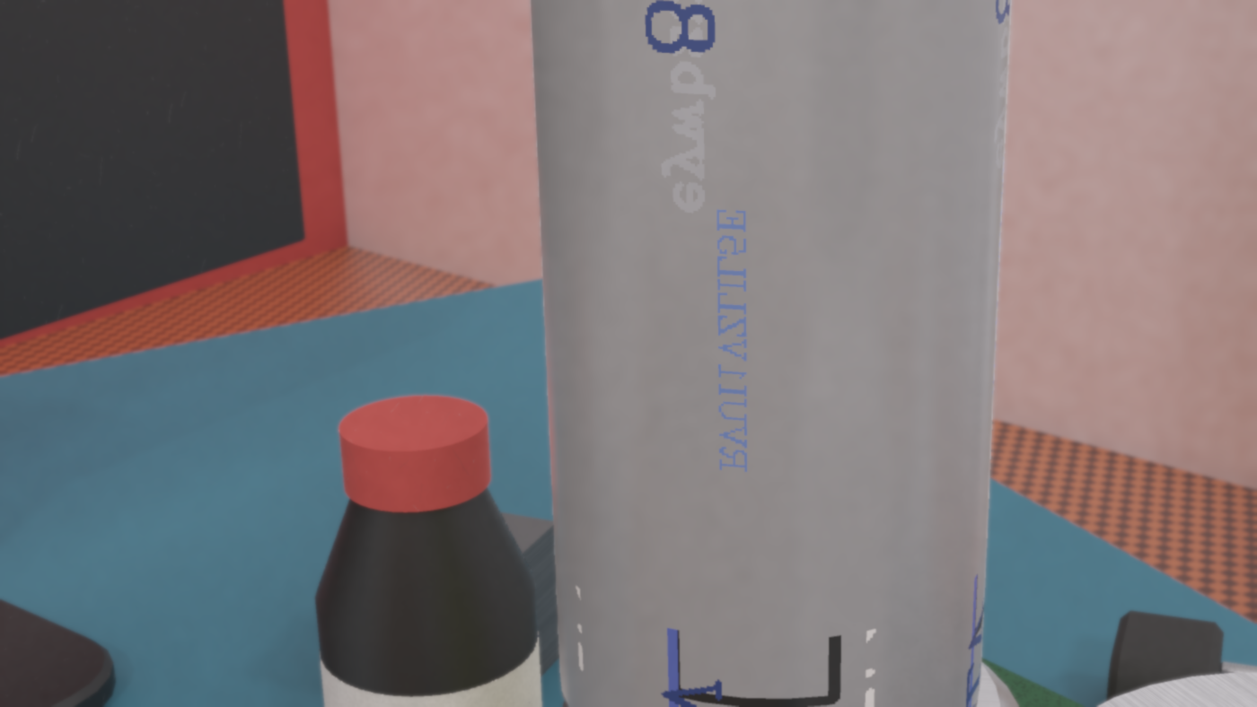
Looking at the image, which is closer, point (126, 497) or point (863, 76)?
point (863, 76)

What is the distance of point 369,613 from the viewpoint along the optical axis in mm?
360

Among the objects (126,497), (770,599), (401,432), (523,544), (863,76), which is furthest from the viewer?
(126,497)

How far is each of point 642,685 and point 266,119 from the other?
395 mm

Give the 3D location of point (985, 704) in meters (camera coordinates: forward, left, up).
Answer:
(0.284, -0.056, -0.055)

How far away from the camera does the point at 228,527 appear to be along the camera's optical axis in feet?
2.006

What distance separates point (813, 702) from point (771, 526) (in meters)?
0.028

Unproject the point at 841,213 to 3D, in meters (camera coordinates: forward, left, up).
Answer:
(0.228, -0.027, 0.018)

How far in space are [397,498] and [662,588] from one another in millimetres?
117

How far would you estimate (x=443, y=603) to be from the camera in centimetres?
35.9

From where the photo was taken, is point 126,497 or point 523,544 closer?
point 523,544

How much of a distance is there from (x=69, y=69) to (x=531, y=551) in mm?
205

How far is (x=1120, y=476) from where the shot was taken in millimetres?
2908

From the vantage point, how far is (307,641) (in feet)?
1.757

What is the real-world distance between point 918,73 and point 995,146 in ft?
0.074

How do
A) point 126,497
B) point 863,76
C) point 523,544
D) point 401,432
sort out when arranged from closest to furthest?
point 863,76
point 401,432
point 523,544
point 126,497

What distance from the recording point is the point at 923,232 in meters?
0.234

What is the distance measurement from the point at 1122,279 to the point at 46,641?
2583mm

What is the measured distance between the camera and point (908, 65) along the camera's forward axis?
0.224 m

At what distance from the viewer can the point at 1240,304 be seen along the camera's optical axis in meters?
2.782

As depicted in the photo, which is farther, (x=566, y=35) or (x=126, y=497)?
(x=126, y=497)

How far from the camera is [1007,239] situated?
9.950ft

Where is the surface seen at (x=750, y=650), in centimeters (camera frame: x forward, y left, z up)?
(24.9, -1.7, -4.1)
